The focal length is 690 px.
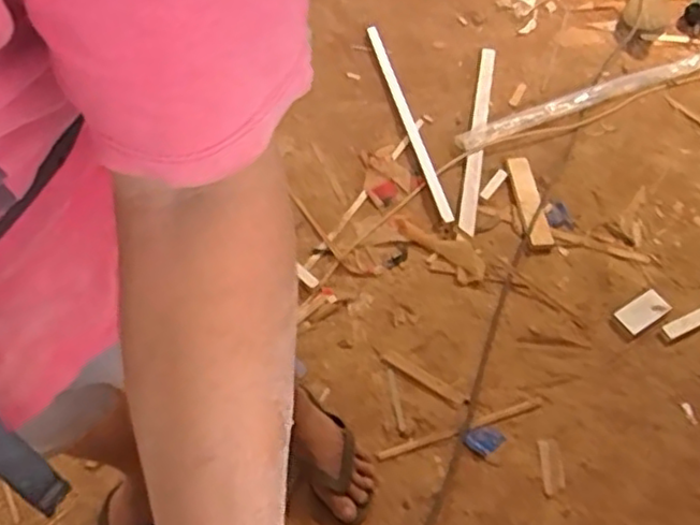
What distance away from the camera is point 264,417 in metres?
0.283

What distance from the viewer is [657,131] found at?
154.3 centimetres

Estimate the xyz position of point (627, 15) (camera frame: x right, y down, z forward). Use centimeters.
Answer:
(70.9, -63.0, 168.2)

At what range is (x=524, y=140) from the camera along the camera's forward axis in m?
1.487

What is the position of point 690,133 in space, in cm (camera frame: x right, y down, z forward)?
(77.8, -29.6, 153.3)

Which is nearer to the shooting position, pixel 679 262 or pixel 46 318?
pixel 46 318

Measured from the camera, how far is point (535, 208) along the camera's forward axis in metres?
1.371

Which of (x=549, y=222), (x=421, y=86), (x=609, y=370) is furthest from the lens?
(x=421, y=86)

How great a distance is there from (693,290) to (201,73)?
1.297m

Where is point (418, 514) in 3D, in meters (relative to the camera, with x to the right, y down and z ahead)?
(0.105, 0.373, 1.103)

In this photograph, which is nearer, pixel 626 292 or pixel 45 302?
pixel 45 302

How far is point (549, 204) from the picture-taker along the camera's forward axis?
1400mm

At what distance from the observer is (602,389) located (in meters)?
1.213

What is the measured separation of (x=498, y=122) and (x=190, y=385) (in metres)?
1.345

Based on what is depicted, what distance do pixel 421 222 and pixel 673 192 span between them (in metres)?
0.546

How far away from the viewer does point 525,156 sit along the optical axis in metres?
1.469

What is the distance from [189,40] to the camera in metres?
0.215

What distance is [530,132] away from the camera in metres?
1.488

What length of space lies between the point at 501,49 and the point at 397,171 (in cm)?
50.0

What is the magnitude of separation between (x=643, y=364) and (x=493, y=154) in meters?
0.509

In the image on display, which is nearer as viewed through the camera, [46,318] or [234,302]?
[234,302]

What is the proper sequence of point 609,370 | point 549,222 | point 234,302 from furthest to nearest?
1. point 549,222
2. point 609,370
3. point 234,302

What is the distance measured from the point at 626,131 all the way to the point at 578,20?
0.371m
